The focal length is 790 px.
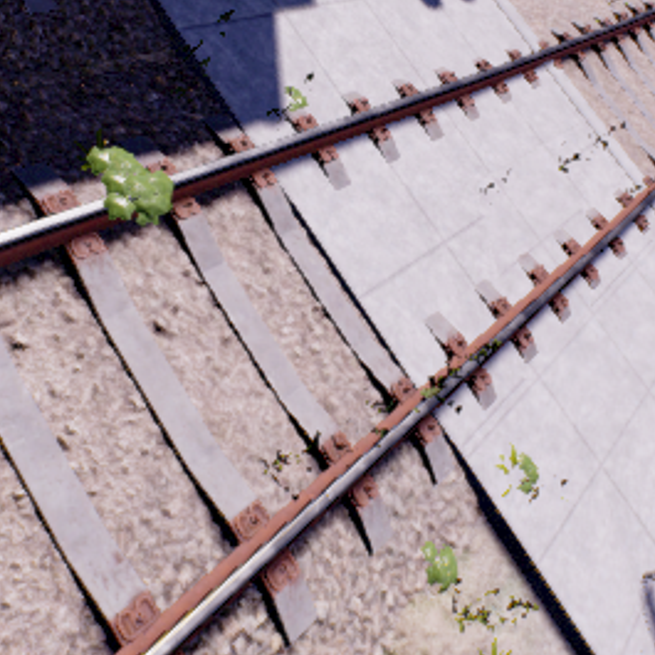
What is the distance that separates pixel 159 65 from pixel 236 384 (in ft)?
8.31

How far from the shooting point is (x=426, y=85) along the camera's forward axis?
24.6 feet

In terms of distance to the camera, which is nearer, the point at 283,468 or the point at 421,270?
the point at 283,468

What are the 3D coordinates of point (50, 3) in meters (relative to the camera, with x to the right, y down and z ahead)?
(-1.95, -2.29, 5.25)

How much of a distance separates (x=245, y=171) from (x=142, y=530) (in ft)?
8.07

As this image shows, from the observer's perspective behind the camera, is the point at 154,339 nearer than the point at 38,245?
No

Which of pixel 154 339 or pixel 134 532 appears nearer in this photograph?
pixel 134 532

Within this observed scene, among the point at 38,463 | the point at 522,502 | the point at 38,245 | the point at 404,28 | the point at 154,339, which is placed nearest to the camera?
the point at 38,463

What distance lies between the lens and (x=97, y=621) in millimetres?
4051

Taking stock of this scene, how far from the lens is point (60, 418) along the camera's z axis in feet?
14.1

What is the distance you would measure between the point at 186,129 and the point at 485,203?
3.03 m

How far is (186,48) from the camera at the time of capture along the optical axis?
18.1 ft

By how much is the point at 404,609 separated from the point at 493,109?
5030 mm

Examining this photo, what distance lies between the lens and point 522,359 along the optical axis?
6.61 m

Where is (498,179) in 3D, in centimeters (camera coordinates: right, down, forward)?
(166, -148, 754)

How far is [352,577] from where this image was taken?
5013 mm

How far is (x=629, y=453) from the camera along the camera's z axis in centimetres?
693

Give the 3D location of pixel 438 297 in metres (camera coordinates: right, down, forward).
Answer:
(0.88, -0.29, 6.32)

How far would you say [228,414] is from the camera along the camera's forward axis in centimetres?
489

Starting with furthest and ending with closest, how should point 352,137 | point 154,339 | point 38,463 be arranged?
point 352,137 > point 154,339 > point 38,463

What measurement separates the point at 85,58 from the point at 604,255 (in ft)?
17.8

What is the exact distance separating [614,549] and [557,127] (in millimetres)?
4587

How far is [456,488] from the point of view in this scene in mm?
5769
